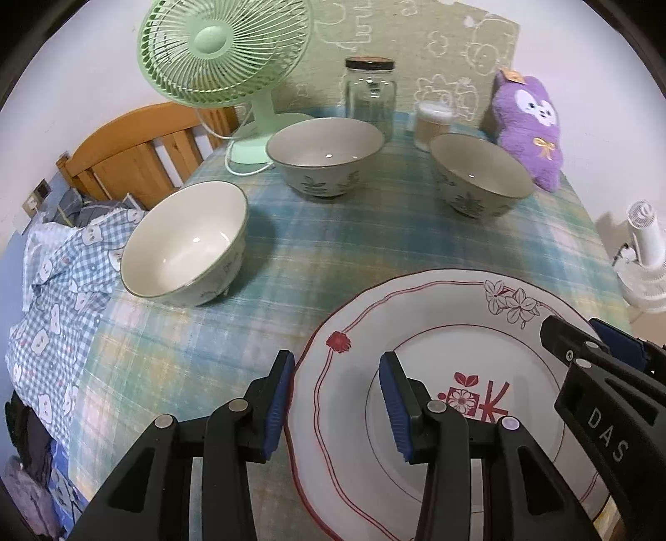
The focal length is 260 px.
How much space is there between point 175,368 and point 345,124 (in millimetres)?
321

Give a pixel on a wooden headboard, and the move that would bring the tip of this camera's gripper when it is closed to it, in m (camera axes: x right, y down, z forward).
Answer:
[137, 150], offset (-0.570, -0.437, 0.356)

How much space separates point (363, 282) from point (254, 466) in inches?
6.91

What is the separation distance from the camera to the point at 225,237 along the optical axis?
0.216 metres

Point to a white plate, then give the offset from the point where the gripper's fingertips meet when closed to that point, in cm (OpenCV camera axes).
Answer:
[437, 316], offset (6.2, -1.9, 1.6)

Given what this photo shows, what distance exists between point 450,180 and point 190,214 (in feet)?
0.816

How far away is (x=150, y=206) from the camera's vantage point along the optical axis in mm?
692

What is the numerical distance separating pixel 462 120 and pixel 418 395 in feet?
1.714

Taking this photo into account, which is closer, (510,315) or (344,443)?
(344,443)

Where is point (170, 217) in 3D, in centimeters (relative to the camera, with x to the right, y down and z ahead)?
(-15.9, -6.9, 20.1)

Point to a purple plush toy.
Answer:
(529,125)

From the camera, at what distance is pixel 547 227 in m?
0.254

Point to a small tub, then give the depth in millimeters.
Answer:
[433,125], 296 millimeters

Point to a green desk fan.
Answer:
(217, 49)

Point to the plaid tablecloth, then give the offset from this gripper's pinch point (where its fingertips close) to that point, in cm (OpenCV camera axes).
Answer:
[333,233], offset (-0.3, -9.2, 12.4)

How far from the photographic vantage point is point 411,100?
0.372 m

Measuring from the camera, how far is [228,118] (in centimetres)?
42.5

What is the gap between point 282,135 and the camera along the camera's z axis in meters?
0.252

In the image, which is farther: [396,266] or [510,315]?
[396,266]

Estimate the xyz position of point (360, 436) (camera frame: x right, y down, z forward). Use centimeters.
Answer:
(1.1, 6.8, 10.5)

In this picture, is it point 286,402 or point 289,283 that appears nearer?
point 286,402

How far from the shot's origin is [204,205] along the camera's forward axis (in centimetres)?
20.7

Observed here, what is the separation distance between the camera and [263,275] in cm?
23.2
